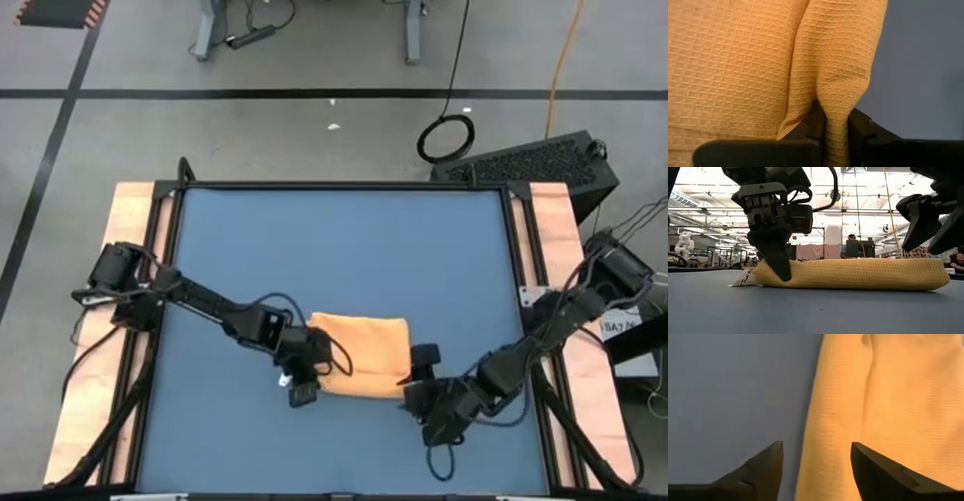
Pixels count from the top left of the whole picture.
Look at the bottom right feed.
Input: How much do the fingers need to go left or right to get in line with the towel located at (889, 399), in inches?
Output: 3.4 in to the right
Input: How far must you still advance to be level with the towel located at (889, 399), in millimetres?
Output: ~94 mm
